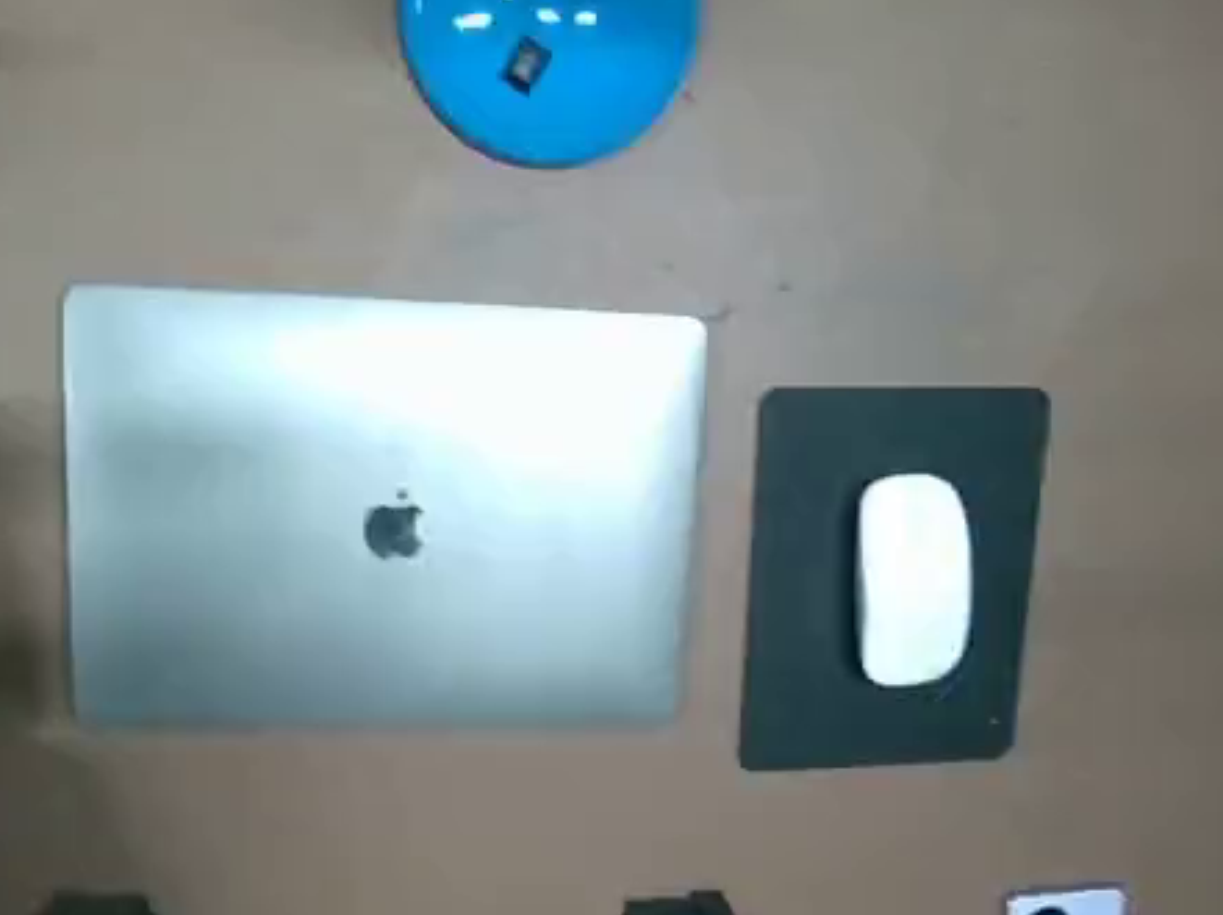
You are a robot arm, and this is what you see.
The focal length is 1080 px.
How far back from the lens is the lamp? 48.9 centimetres
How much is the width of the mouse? 6.0 centimetres
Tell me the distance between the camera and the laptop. 52.5 centimetres
